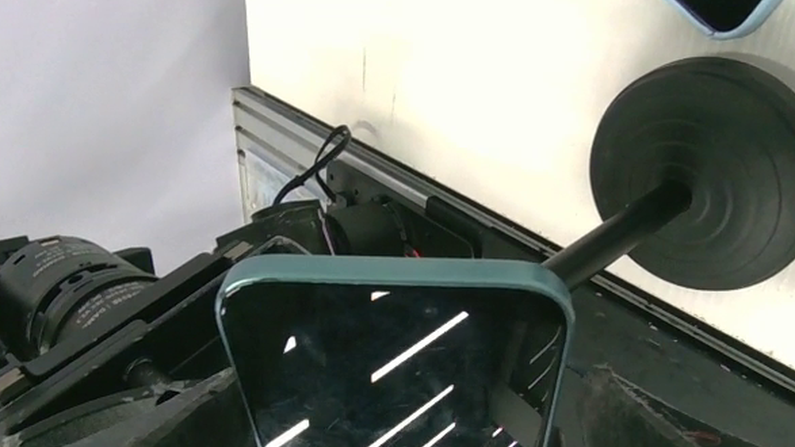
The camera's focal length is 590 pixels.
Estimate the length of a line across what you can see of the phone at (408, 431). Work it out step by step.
Physical size ≈ 6.9 cm
Opposite edges: (252, 426), (547, 436)
Size in pixels = √((547 - 252)² + (436 - 426)²) = 295 px
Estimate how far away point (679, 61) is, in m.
0.271
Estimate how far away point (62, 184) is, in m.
0.601
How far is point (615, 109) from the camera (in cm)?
29.4
